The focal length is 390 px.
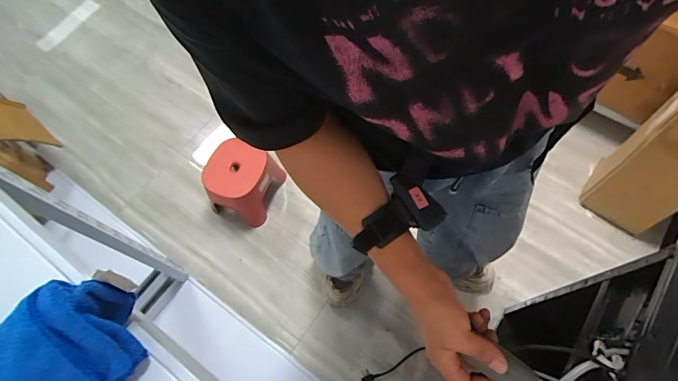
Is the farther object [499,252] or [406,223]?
[499,252]

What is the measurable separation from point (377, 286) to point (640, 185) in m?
0.798

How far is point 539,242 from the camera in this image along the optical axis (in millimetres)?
1281

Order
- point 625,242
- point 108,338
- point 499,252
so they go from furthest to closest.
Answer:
1. point 625,242
2. point 499,252
3. point 108,338

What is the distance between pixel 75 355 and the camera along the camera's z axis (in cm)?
31.0

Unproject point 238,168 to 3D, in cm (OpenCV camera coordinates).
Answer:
(-31.2, -6.8, 120.8)

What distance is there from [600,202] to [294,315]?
1.015m

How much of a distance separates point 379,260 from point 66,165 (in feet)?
4.513

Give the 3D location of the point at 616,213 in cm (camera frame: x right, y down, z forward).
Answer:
(84.5, 6.9, 118.7)

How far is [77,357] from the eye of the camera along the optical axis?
311 mm

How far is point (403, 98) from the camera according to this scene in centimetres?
30.8

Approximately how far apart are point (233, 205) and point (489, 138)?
97.6 centimetres

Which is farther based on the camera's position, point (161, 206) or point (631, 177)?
point (161, 206)

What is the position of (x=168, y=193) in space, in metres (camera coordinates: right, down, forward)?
(-0.603, 0.011, 1.383)

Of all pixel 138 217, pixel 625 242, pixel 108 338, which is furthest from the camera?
pixel 138 217

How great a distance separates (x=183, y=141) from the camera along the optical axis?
1414 mm

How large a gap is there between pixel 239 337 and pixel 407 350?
52.1 centimetres

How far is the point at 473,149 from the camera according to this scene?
1.146 ft

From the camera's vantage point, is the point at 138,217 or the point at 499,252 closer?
the point at 499,252

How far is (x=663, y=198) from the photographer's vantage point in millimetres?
1060

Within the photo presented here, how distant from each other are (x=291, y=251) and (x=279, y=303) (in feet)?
0.557

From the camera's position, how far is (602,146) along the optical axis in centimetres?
136.5

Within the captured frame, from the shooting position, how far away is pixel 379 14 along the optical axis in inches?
9.31
